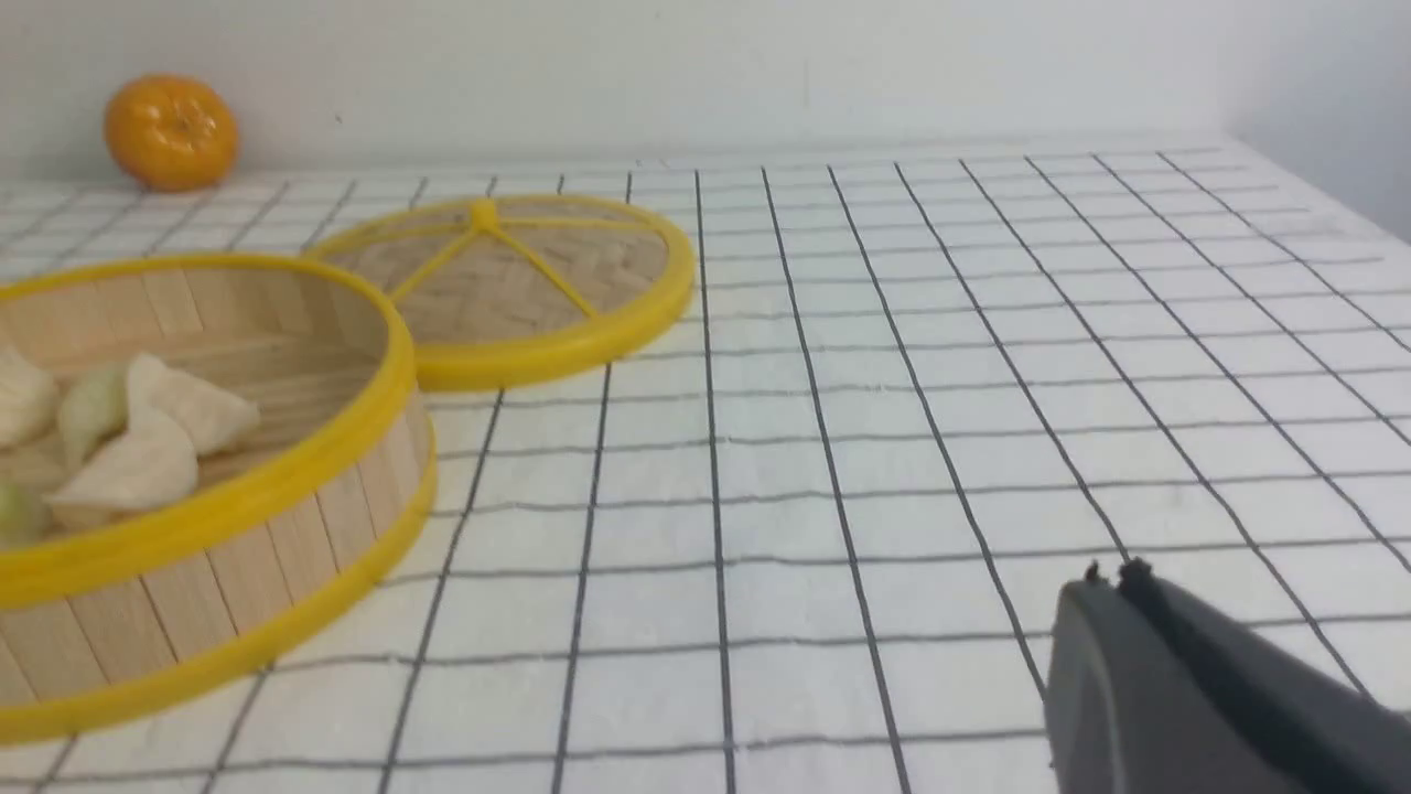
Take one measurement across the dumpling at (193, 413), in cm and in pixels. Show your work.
Real size: about 4.8 cm
Endpoints: (127, 382), (241, 436)
Size in pixels = sqrt((241 - 127)^2 + (436 - 382)^2) = 126 px
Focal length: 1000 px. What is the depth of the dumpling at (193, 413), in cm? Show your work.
Distance from the camera = focal length * real size / size in pixels = 1000 * 4.8 / 126 = 38.1 cm
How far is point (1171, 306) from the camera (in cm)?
53.0
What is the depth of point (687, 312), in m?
0.535
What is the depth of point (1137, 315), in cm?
52.1
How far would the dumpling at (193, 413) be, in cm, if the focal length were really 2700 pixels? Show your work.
Distance from the camera = focal length * real size / size in pixels = 2700 * 4.8 / 126 = 102.9 cm
